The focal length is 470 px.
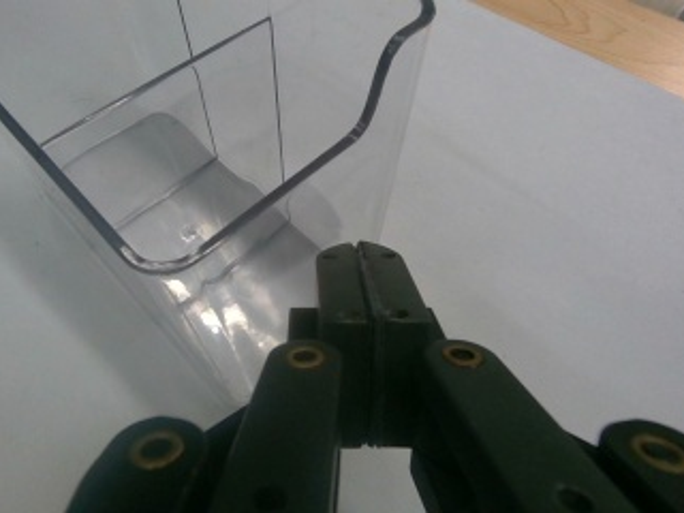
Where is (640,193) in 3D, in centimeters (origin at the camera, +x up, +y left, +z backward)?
(2.5, -11.6, -18.8)

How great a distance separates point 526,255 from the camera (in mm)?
170

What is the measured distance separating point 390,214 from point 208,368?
85 mm

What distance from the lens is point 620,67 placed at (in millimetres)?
257

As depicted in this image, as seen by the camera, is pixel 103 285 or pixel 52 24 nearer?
pixel 103 285

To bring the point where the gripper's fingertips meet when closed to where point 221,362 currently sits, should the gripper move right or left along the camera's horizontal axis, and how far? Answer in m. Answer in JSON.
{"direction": "left", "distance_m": 0.038}

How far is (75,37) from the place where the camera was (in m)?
0.23

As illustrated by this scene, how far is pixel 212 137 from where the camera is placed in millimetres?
196

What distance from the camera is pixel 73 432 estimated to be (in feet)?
0.43

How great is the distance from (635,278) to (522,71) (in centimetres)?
11.1

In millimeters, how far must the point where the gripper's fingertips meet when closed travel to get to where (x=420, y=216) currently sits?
72

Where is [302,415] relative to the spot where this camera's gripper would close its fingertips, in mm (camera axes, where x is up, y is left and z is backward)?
(-14, 7, 54)

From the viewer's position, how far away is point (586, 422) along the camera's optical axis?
141 mm

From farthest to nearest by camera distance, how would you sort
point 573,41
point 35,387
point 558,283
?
point 573,41 → point 558,283 → point 35,387

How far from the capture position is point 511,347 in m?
0.15

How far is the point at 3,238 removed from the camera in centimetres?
16.2

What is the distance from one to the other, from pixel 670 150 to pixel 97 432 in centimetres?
23.9

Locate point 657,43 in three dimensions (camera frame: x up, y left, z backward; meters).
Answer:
(0.119, -0.176, -0.269)

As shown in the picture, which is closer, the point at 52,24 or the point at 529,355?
the point at 529,355

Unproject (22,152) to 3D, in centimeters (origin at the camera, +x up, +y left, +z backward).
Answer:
(4.3, 13.3, -18.4)

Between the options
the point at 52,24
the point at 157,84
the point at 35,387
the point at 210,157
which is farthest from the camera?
the point at 52,24

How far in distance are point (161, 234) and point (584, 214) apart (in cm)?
15.9

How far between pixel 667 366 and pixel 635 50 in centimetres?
19.6

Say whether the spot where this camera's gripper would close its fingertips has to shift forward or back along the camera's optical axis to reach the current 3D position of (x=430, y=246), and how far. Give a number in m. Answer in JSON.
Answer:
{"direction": "forward", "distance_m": 0.057}

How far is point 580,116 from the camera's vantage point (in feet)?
0.68

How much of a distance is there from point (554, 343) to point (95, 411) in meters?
0.14
